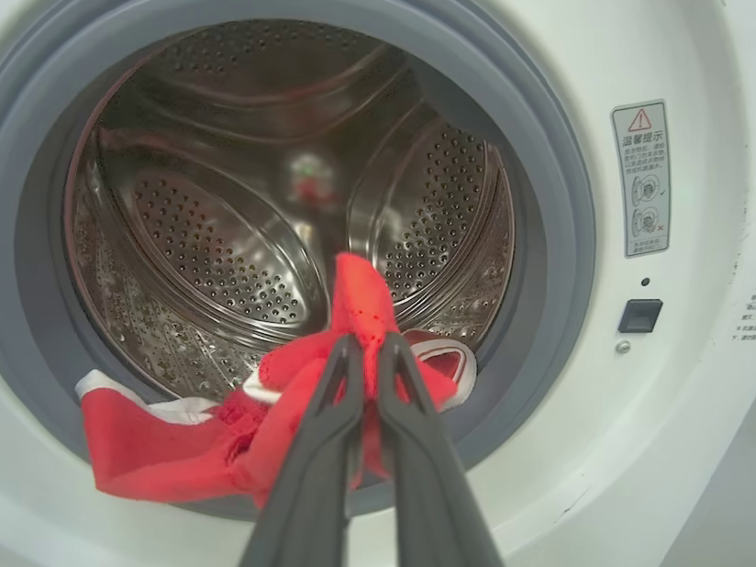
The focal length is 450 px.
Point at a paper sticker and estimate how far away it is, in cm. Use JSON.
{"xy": [638, 122], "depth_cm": 21.6}
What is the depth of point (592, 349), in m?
0.28
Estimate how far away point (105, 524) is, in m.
0.30
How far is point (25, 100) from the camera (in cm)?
18.1
